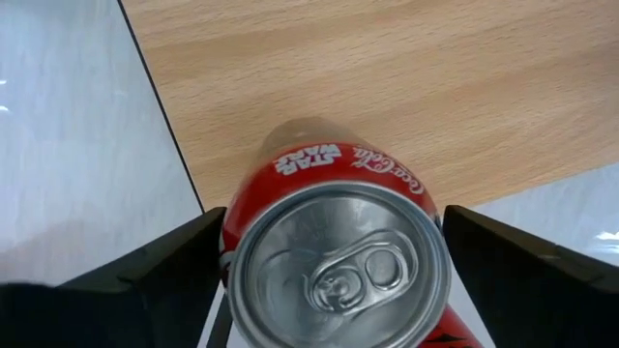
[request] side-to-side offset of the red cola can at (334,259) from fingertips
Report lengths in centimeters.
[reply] 0.3 centimetres left
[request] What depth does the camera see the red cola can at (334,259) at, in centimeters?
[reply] 8.3 centimetres
